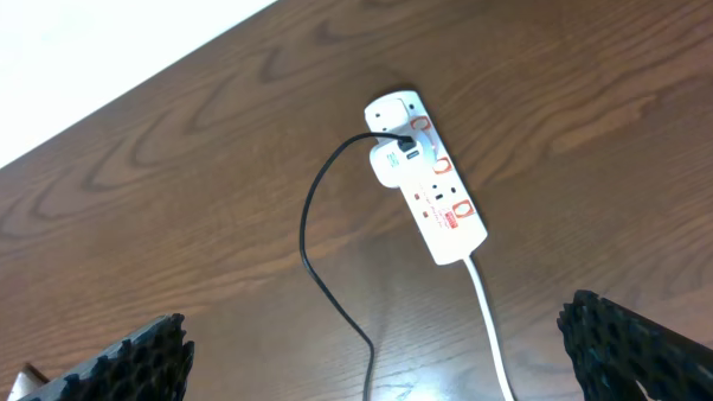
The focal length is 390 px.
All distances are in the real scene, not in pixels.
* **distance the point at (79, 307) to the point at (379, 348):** 46 cm
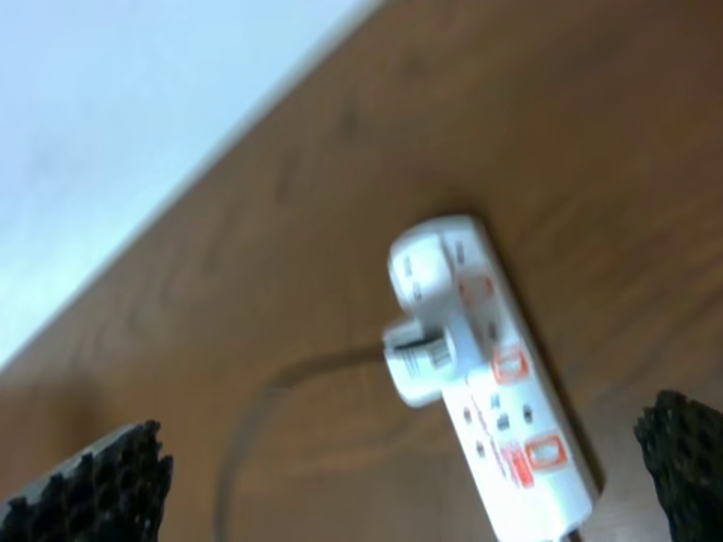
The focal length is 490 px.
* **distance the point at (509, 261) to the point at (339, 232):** 16 cm
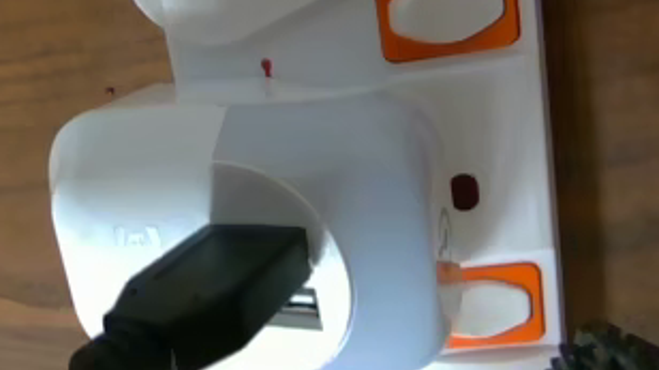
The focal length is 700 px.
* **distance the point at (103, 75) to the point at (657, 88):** 12 cm
